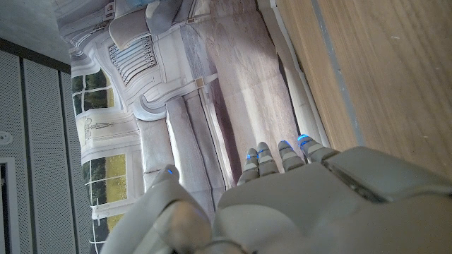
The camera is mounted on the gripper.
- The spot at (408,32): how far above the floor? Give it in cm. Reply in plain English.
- Its height is 0.0 cm.
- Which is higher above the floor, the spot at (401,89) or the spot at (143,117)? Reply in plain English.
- The spot at (143,117) is higher.
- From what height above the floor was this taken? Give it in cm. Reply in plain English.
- It's 12.6 cm up.
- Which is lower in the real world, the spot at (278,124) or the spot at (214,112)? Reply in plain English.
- The spot at (278,124) is lower.
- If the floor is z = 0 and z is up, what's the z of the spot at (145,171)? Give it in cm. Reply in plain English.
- It's 58.4 cm up.
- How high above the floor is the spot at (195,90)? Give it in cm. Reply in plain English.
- Its height is 29.4 cm.
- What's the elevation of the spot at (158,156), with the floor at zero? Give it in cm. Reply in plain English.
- It's 51.3 cm up.
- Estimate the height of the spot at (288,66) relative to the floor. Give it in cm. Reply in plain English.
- It's 3.3 cm up.
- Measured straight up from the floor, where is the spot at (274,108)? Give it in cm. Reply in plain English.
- It's 9.0 cm up.
